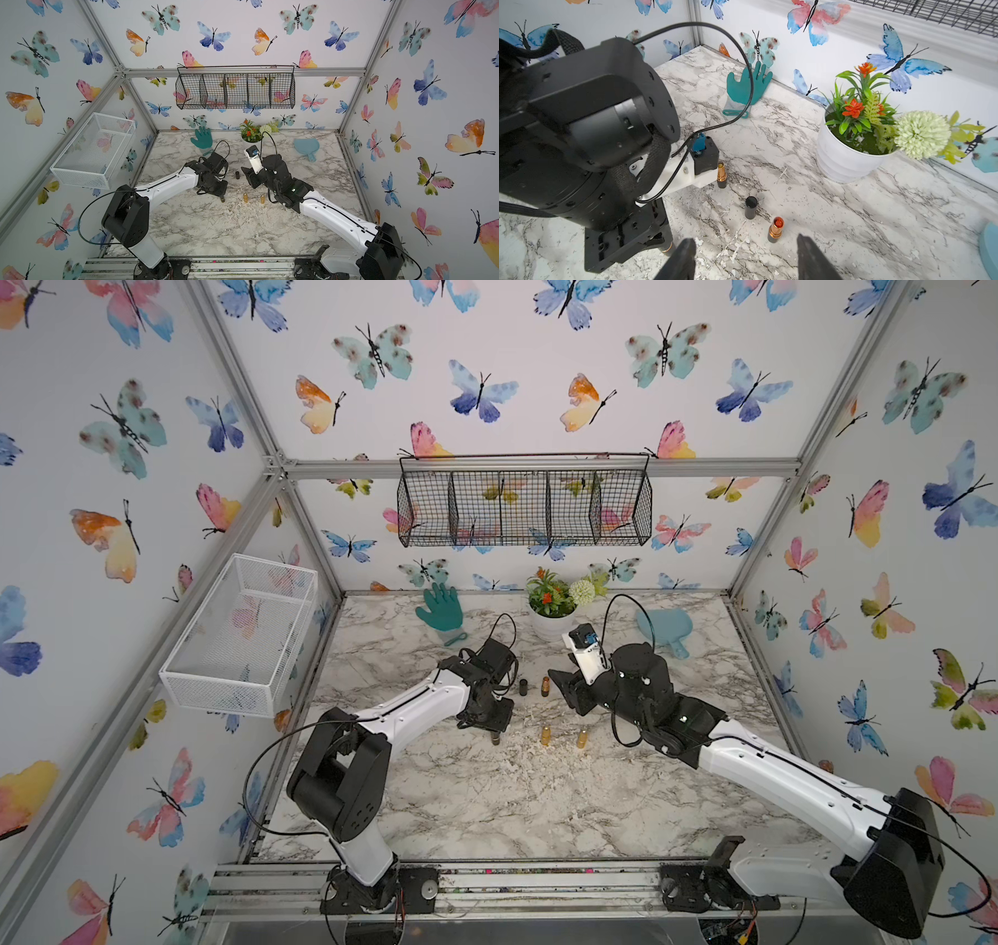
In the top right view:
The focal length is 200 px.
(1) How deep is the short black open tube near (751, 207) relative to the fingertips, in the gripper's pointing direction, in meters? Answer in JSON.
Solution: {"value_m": 0.178}
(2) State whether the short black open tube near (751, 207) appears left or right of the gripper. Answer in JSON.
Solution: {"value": "right"}
